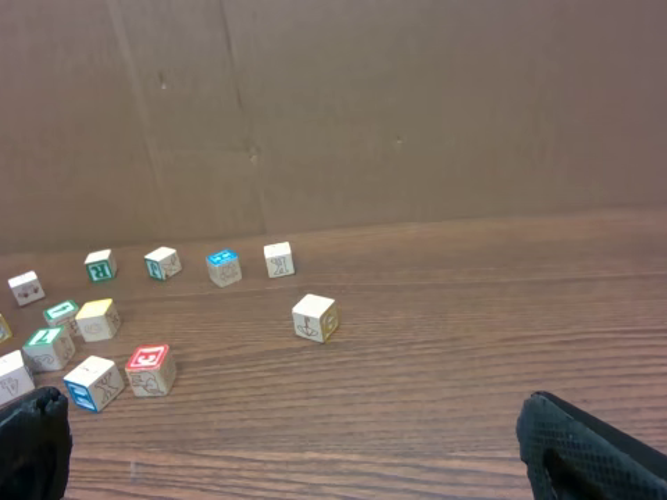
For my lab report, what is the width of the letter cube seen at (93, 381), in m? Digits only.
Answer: 0.041
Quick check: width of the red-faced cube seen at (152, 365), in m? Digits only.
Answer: 0.039
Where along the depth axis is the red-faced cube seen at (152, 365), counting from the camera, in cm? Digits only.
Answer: 36.6
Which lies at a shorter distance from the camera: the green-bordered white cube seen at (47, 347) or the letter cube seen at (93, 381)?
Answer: letter cube
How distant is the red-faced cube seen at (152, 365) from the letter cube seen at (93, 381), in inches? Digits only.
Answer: 1.9
